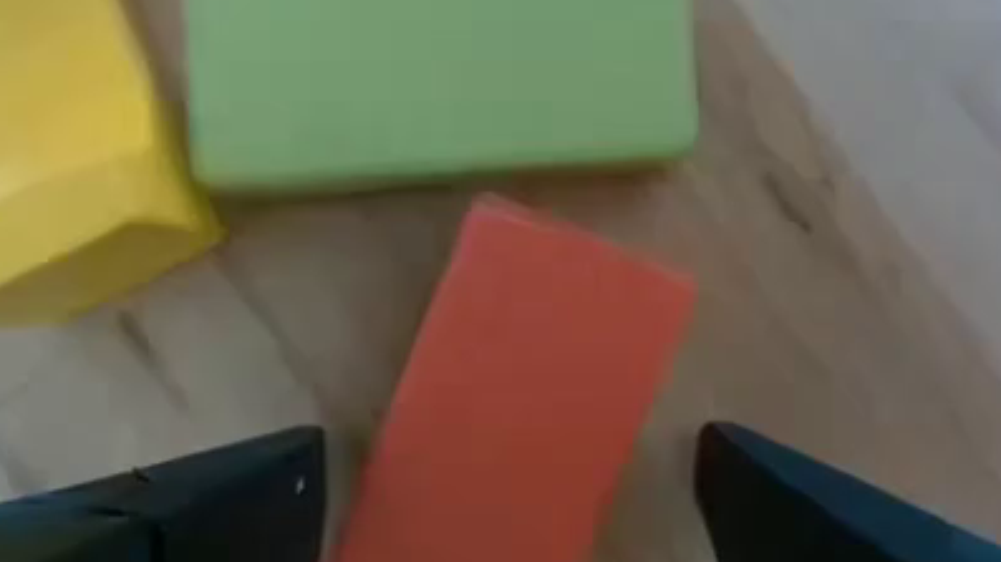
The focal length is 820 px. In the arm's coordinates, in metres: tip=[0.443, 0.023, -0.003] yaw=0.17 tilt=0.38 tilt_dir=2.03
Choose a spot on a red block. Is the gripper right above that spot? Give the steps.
Red block: at (503, 459)
Where the gripper would land: (514, 463)
Error right in the picture ≈ 0.000 m
Error up in the picture ≈ 0.003 m
Picture right, in the arm's axes = (cos(yaw), sin(yaw)) = (cos(0.17), sin(0.17)) = (0.986, 0.169)
Picture up, in the arm's axes = (-sin(yaw), cos(yaw)) = (-0.169, 0.986)
Move = error right · picture right + error up · picture up = 0.000 · (0.986, 0.169) + 0.003 · (-0.169, 0.986) = (-0.001, 0.003) m
Target = tip + move = (0.443, 0.023) + (-0.001, 0.003) = (0.442, 0.026) m
Length of the move = √((-0.001)² + 0.003²) = 0.003 m
Lined up (within 0.02 m)? 0.003 < 0.02, so yes
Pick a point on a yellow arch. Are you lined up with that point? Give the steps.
Yellow arch: at (8, 79)
Where the gripper would land: (514, 463)
Error right in the picture ≈ -0.057 m
Error up in the picture ≈ 0.047 m
Picture right, in the arm's axes = (cos(yaw), sin(yaw)) = (cos(0.17), sin(0.17)) = (0.986, 0.169)
Picture up, in the arm's axes = (-sin(yaw), cos(yaw)) = (-0.169, 0.986)
Move = error right · picture right + error up · picture up = -0.057 · (0.986, 0.169) + 0.047 · (-0.169, 0.986) = (-0.064, 0.037) m
Target = tip + move = (0.443, 0.023) + (-0.064, 0.037) = (0.379, 0.060) m
Length of the move = √((-0.064)² + 0.037²) = 0.074 m
Lined up (within 0.02 m)? 0.074 ≥ 0.02, so no
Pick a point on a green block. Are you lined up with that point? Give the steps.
Green block: at (437, 49)
Where the gripper would land: (514, 463)
Error right in the picture ≈ -0.008 m
Error up in the picture ≈ 0.051 m
Picture right, in the arm's axes = (cos(yaw), sin(yaw)) = (cos(0.17), sin(0.17)) = (0.986, 0.169)
Picture up, in the arm's axes = (-sin(yaw), cos(yaw)) = (-0.169, 0.986)
Move = error right · picture right + error up · picture up = -0.008 · (0.986, 0.169) + 0.051 · (-0.169, 0.986) = (-0.017, 0.049) m
Target = tip + move = (0.443, 0.023) + (-0.017, 0.049) = (0.426, 0.072) m
Length of the move = √((-0.017)² + 0.049²) = 0.052 m
Lined up (within 0.02 m)? 0.052 ≥ 0.02, so no
